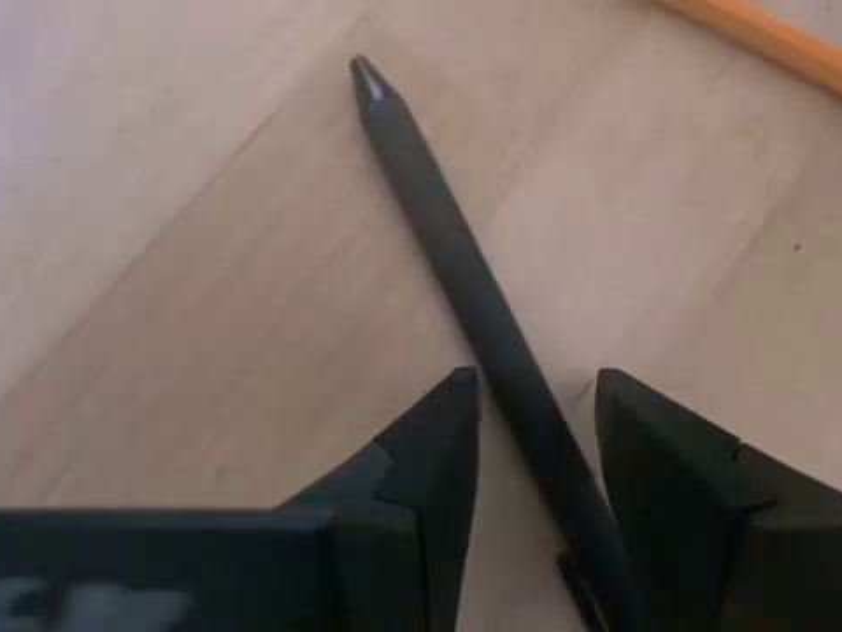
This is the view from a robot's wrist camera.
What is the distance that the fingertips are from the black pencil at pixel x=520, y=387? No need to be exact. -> 1 centimetre
